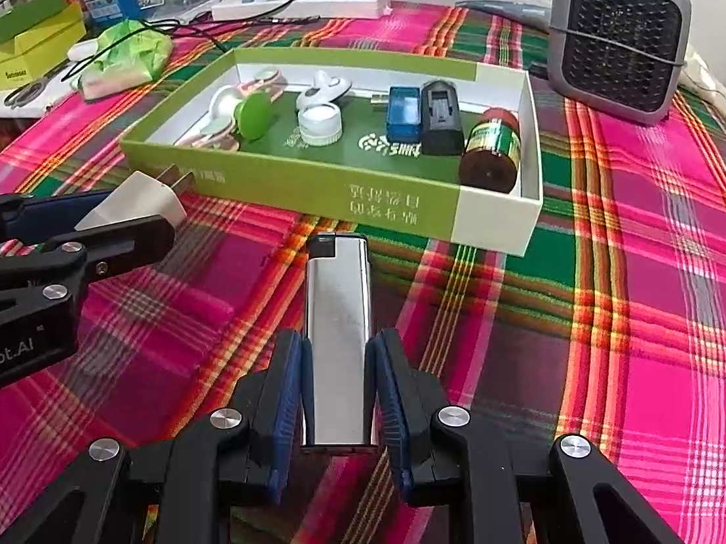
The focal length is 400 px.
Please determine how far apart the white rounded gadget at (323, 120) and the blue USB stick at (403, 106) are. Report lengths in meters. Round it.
0.05 meters
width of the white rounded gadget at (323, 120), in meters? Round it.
0.03 meters
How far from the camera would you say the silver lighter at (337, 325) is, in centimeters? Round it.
12 centimeters
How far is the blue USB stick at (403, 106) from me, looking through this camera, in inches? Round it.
10 inches
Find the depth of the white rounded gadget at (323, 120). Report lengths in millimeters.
242 millimeters
